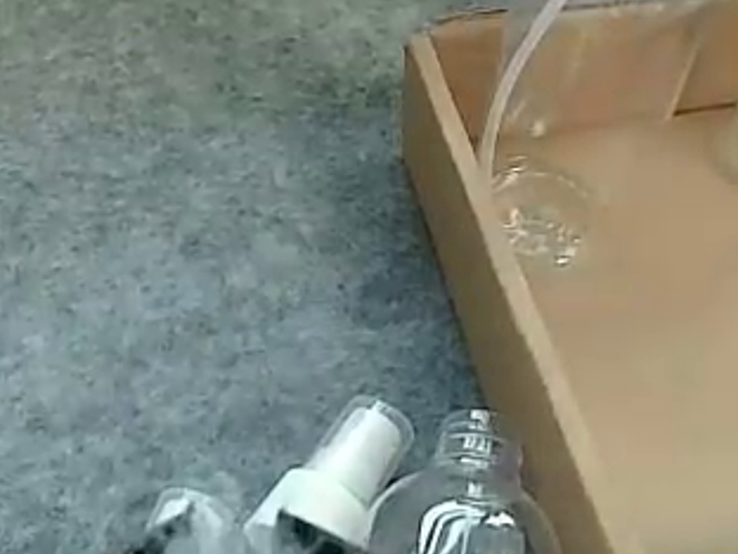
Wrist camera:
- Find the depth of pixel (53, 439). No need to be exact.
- I'd estimate 0.25 m.
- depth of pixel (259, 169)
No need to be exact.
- Roughly 0.30 m from the viewpoint.
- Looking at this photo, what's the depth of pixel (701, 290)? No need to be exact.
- Maybe 0.29 m.
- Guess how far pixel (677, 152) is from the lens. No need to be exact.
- Depth: 0.32 m.
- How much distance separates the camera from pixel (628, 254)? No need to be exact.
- I'd say 0.29 m.
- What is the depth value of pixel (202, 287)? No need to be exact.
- Roughly 0.28 m from the viewpoint.
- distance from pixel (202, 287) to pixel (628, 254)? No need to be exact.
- Looks like 0.11 m.
